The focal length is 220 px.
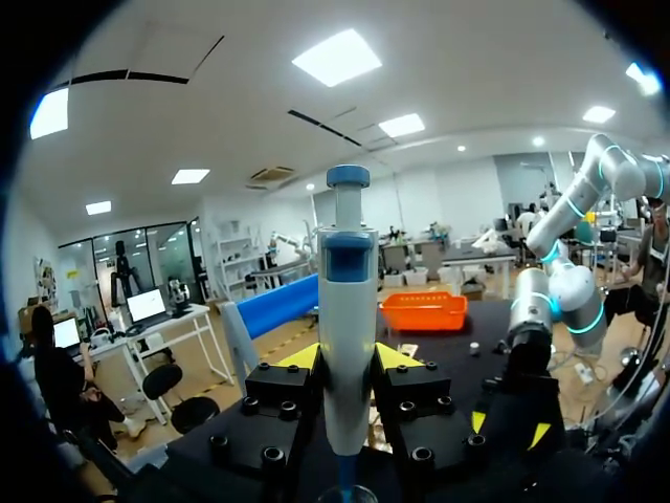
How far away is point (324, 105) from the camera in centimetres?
206.8

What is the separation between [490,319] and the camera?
0.629 metres

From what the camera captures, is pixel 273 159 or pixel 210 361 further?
pixel 273 159

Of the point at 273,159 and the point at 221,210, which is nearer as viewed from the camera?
the point at 273,159

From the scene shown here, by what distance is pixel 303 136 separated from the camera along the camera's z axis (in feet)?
9.178

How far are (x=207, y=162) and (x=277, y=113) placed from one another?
1.512 meters

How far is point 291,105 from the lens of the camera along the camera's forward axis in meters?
1.933

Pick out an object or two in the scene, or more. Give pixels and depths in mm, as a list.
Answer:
- pipette [345, 314]: 90 mm

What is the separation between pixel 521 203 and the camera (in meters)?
3.980

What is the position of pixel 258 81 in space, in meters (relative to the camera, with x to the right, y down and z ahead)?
(-0.786, -1.623, 1.378)

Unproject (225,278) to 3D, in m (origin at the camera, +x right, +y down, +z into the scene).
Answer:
(-2.469, 0.324, 4.094)

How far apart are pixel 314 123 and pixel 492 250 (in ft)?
8.271

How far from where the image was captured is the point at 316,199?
6448 millimetres

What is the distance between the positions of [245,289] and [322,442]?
4.754 metres

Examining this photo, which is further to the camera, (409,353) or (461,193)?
(461,193)

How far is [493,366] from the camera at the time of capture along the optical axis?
402 millimetres

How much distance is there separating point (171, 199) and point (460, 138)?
5.902 meters

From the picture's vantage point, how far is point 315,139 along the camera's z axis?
299.6cm
